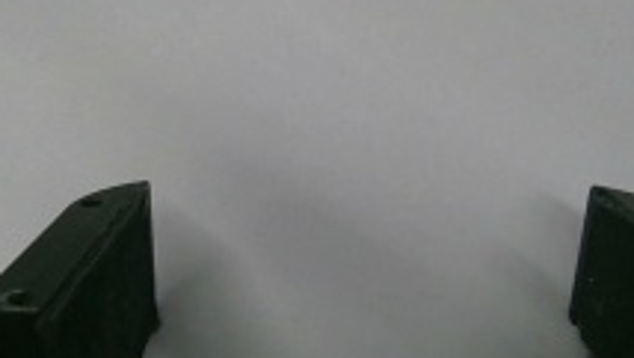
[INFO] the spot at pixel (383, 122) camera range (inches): 4.9
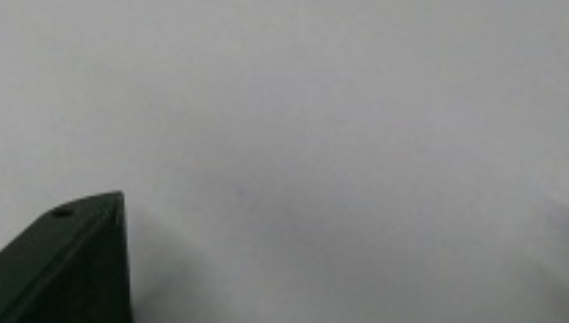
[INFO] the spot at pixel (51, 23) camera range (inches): 5.4
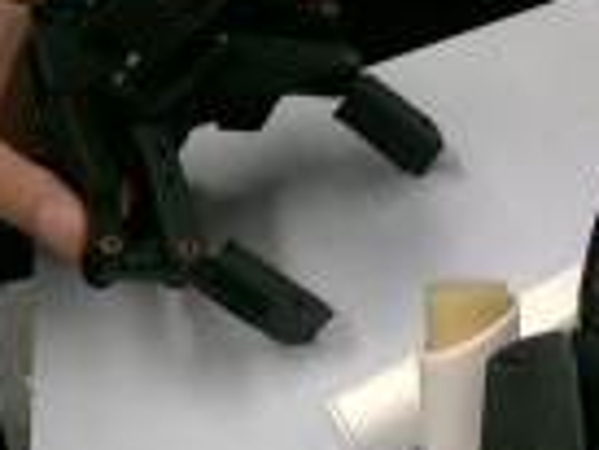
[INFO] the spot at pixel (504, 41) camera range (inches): 16.9
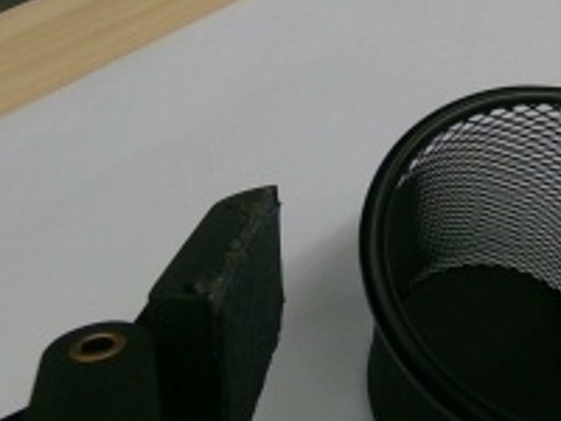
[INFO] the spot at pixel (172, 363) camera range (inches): 2.9
